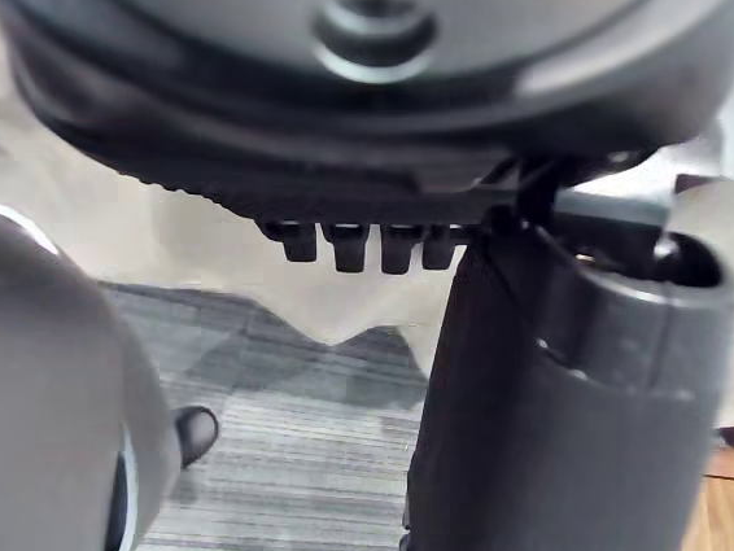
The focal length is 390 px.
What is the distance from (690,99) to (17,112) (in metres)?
0.222

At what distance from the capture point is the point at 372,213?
0.260 feet

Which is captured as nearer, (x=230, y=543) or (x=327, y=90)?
(x=327, y=90)

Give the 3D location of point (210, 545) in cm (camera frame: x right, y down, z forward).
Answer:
(-21.7, 37.7, 54.3)

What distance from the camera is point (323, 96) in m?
0.050

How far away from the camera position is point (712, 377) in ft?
0.144

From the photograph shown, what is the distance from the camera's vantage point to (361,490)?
611mm

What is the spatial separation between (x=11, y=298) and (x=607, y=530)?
0.100 metres

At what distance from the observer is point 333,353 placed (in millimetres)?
651

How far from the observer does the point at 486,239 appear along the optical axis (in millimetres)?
65

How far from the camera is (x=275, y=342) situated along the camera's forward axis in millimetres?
632

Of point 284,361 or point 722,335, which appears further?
point 284,361

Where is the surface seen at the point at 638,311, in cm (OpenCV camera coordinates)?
(3.0, 0.4, 4.1)

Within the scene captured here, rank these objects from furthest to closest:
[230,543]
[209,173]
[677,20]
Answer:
[230,543], [209,173], [677,20]

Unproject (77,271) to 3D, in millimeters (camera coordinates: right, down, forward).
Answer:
(-72, -1, 100)

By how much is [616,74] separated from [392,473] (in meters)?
0.678

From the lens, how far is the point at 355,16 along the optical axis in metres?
0.046

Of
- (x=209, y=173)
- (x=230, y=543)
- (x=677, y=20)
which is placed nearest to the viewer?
(x=677, y=20)

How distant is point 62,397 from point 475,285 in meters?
0.083

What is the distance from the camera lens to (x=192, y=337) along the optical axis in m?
0.599

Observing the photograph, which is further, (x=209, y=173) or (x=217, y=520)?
(x=217, y=520)

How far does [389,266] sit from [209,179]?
77 mm
